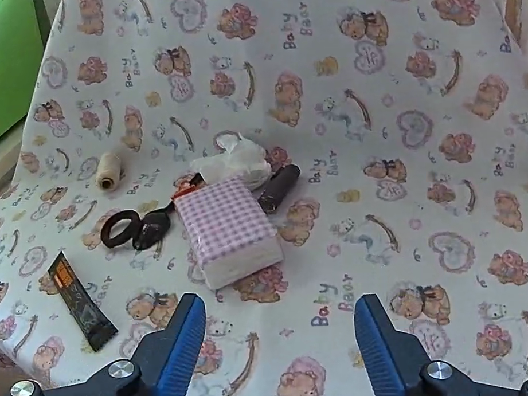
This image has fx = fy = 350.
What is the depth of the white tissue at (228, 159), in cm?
28.5
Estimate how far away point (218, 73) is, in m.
0.283
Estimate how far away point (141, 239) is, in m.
0.256
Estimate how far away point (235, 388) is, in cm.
16.6
